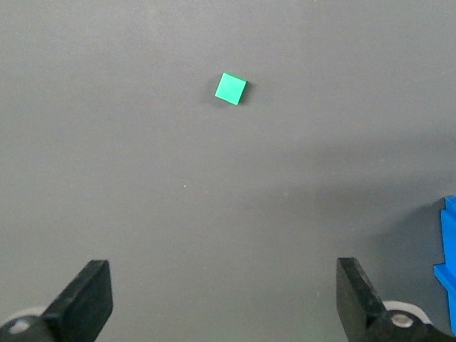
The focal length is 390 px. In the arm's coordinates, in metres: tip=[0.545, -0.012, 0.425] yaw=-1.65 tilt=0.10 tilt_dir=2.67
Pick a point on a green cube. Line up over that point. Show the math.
Green cube: pixel (231, 85)
Where the gripper would land: (254, 128)
Error right in the image ≈ -0.028 m
Error up in the image ≈ 0.067 m
Image right, in the arm's axes = (cos(yaw), sin(yaw)) = (cos(-1.65), sin(-1.65)) = (-0.079, -0.997)
Image up, in the arm's axes = (-sin(yaw), cos(yaw)) = (0.997, -0.079)
Move = error right * image right + error up * image up = -0.028 * (-0.079, -0.997) + 0.067 * (0.997, -0.079) = (0.069, 0.023) m
New position = tip + move = (0.545, -0.012) + (0.069, 0.023) = (0.614, 0.011) m
Distance to move = sqrt(0.069^2 + 0.023^2) = 0.073 m
Lined up already (within 0.02 m)? 0.073 >= 0.02, so no
